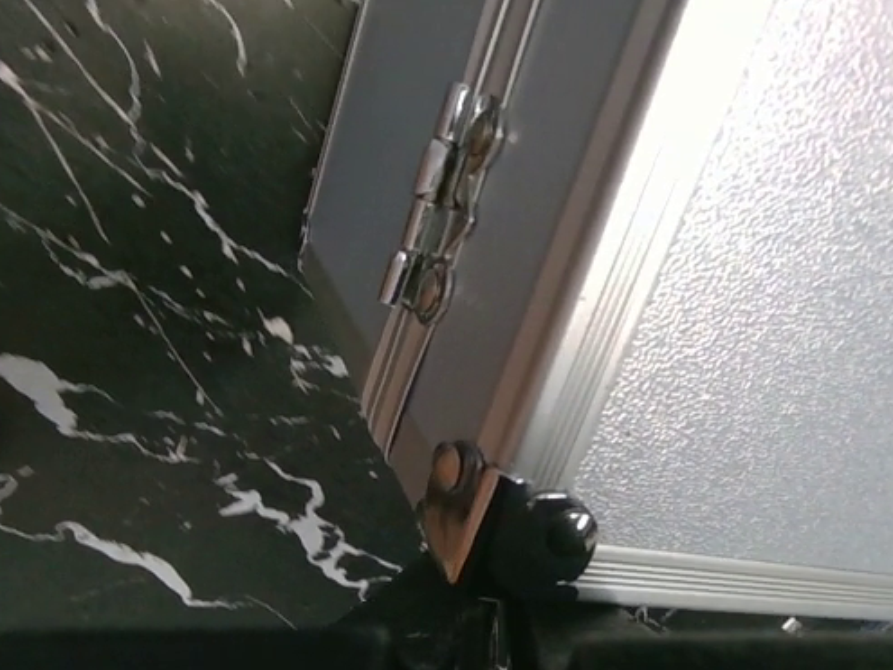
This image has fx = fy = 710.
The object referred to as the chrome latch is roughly 0.03 metres long.
